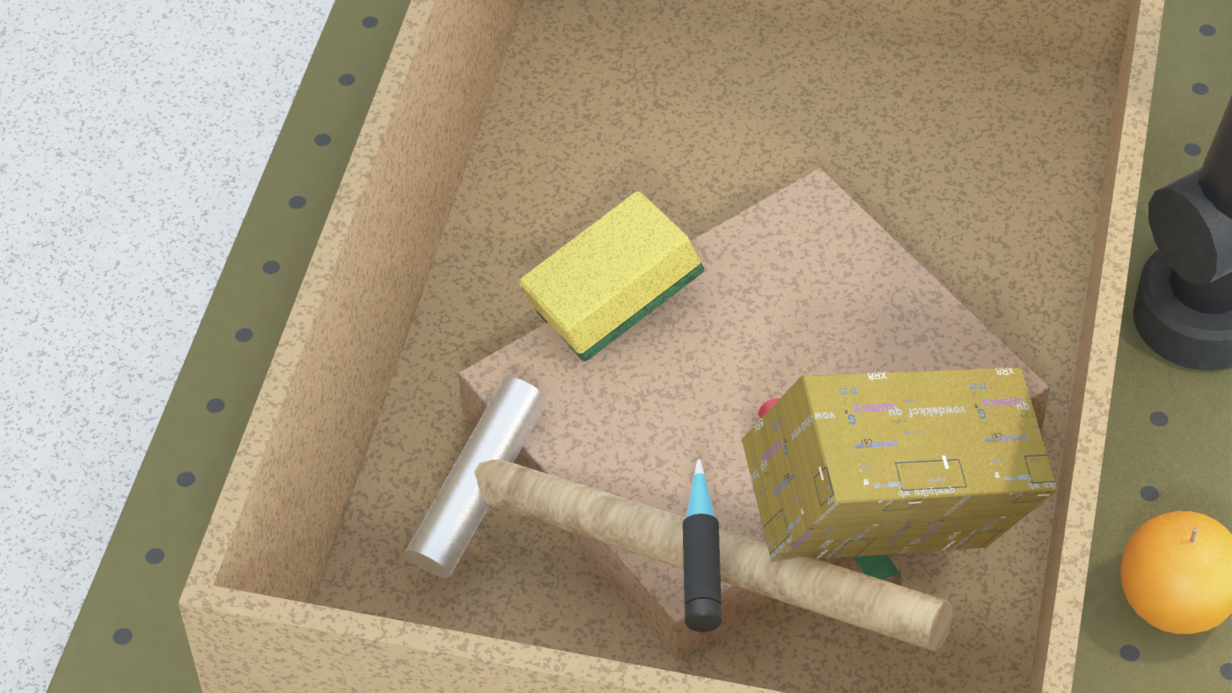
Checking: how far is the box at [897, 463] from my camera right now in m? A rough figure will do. Around 1.2 metres
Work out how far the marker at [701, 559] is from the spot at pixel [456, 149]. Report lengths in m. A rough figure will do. Around 0.4 metres
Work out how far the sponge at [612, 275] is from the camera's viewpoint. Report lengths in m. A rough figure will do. Around 1.4 metres
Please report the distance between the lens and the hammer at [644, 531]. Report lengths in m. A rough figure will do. Around 1.3 metres
